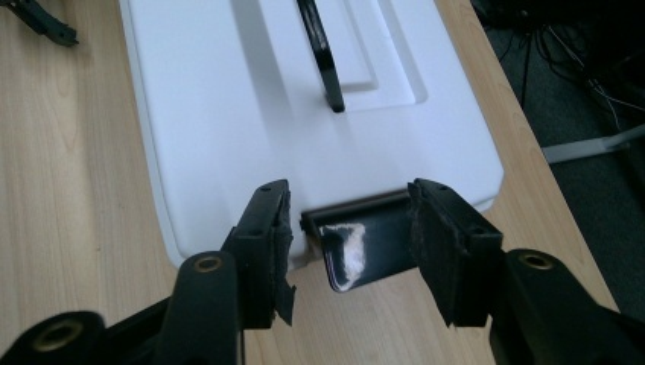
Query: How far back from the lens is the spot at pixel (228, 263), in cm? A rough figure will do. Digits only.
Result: 7
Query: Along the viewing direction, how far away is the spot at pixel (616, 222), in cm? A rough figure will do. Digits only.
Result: 125
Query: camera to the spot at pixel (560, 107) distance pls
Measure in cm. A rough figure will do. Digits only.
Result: 137
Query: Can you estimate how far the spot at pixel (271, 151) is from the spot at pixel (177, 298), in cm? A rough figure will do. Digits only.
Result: 9
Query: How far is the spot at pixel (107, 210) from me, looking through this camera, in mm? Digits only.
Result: 254
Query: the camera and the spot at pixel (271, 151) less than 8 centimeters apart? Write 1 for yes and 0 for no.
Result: 0
